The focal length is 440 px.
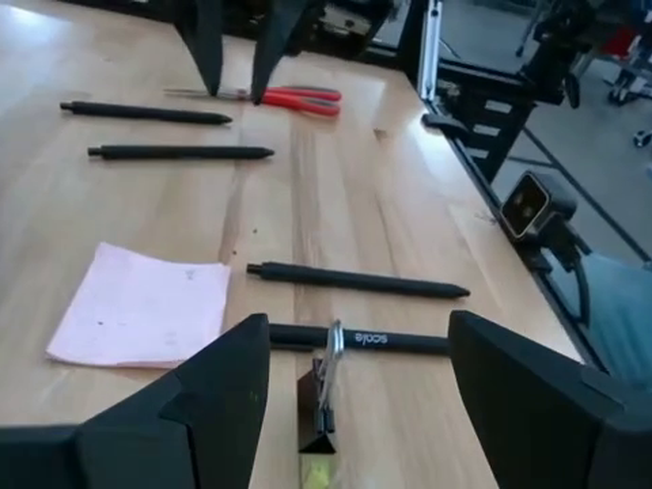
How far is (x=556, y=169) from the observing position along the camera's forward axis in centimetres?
277.1

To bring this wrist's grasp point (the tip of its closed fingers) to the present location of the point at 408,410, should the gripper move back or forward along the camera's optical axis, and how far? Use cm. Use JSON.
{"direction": "forward", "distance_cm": 10.9}

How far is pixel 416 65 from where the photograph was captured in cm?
68.1

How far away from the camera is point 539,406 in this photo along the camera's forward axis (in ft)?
0.231

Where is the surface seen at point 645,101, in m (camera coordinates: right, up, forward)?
(3.097, 1.388, 4.302)

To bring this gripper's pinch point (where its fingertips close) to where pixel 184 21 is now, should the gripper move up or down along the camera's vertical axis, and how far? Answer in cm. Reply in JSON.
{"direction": "up", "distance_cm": 14.8}

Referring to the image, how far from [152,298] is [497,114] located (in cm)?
68.5

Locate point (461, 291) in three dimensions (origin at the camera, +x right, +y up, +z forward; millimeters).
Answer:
(90, -31, 294)

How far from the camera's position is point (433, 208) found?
38.2cm

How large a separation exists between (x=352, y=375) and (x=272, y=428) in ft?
0.170

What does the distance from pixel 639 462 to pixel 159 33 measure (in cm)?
66.3

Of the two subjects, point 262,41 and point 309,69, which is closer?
point 262,41

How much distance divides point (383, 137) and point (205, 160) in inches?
8.06

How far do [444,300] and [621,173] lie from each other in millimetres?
3320

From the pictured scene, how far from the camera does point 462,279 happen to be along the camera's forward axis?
0.312 m

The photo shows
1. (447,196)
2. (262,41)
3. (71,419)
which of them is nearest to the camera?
(71,419)

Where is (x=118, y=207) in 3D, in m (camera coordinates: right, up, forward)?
(-0.138, 0.025, 0.289)

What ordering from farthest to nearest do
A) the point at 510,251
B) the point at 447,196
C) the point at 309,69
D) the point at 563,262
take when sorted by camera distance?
the point at 309,69
the point at 447,196
the point at 510,251
the point at 563,262

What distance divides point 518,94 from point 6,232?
0.734 m

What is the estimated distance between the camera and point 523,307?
0.996 ft

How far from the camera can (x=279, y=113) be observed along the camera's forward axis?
0.463m

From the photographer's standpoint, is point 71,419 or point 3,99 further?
point 3,99

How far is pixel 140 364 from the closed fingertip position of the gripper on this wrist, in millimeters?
137

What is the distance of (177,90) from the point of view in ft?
1.466

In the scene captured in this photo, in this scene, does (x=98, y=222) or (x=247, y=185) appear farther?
(x=247, y=185)

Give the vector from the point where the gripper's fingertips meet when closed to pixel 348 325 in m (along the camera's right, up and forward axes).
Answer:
(0.005, -0.026, 0.144)

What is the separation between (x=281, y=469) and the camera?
0.182 meters
